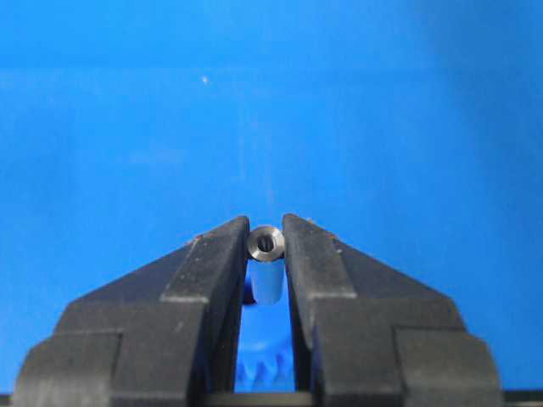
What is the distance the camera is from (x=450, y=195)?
1.073 feet

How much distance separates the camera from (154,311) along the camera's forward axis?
83mm

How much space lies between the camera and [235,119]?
343 millimetres

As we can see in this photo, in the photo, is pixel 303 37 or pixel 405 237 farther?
pixel 303 37

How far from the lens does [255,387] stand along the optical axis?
26.1 cm

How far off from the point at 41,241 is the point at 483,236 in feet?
0.80

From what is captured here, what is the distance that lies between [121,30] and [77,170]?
11.3 centimetres

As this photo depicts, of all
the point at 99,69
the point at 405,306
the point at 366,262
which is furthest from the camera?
the point at 99,69

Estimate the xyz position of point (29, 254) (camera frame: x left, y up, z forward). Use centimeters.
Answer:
(12.5, -2.3, 28.9)

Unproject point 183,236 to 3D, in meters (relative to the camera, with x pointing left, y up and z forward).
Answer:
(0.046, -0.014, 0.301)

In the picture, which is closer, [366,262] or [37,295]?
[366,262]

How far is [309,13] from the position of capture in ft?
1.29

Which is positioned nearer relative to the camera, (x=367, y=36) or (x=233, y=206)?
(x=233, y=206)

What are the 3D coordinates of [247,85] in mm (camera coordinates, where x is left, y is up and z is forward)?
(14, 82, 357)

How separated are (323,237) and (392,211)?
0.20 meters

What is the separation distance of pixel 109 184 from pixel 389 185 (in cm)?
16.2

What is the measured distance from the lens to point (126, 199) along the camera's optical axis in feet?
1.01

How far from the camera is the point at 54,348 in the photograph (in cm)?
7.4

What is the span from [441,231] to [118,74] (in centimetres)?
22.2

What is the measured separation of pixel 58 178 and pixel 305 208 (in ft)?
0.46

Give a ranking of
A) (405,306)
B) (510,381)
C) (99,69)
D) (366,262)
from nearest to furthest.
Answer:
(405,306)
(366,262)
(510,381)
(99,69)

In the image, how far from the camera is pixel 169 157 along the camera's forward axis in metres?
0.33

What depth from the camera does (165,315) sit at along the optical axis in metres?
0.08
